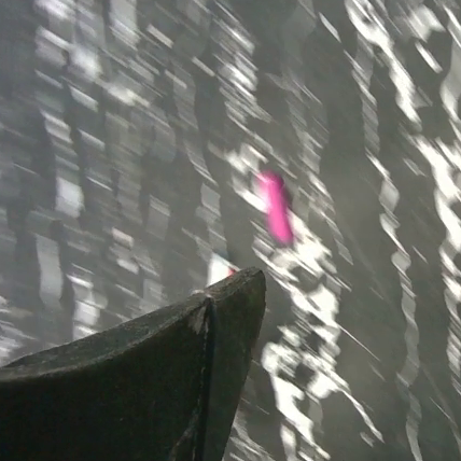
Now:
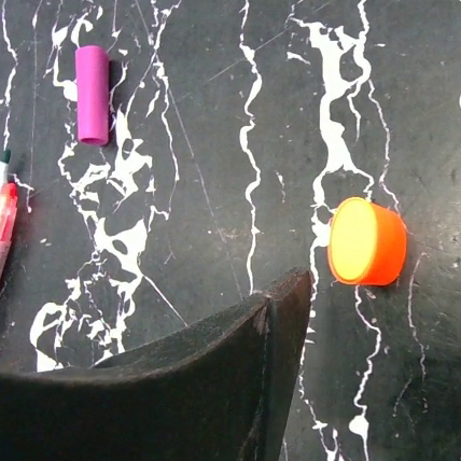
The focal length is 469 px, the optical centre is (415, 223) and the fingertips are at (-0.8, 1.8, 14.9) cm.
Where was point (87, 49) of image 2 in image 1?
[269, 176]
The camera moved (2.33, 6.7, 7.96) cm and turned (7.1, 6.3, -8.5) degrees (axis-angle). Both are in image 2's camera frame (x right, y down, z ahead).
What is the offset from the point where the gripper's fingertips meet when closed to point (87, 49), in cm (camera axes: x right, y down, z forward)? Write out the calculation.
Same point in image 1: (269, 176)
Lens distortion: small
Without the rotation = (269, 176) rotated by (-7.1, -6.3, 8.5) degrees = (216, 208)
Shift in y = 208 - 49 = 159 px
Pixels from centre = 208 - 223 = -15 px
Depth = (focal length * move down - pixels from centre * move ahead) / shift = (469 * 6.7 - (-15) * 7.96) / 159 = (3142.3 - (-119.4)) / 159 = 3261.7 / 159 = 20.5 cm
Right of the camera: about -14.6 cm
Down from the camera: about -7.7 cm
Offset = (right, down, depth) - fingertips = (-14.6, -7.7, 20.5) - (-0.8, 1.8, 14.9) = (-13.8, -9.5, 5.6) cm
Between the fingers? no
